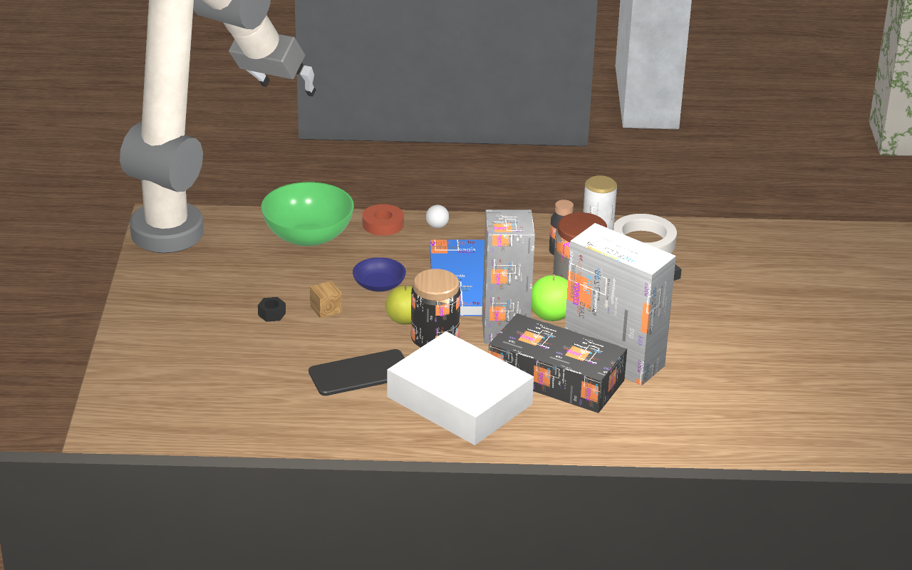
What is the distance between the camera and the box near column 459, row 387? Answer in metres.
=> About 2.82 m.
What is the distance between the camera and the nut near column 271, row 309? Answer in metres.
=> About 3.04 m.
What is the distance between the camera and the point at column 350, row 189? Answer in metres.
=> About 5.00 m.
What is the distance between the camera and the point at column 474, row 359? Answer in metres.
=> About 2.88 m.
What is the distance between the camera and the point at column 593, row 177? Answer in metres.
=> About 3.18 m.
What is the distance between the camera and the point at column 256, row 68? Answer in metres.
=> About 3.38 m.
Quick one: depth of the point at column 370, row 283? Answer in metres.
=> About 3.14 m.
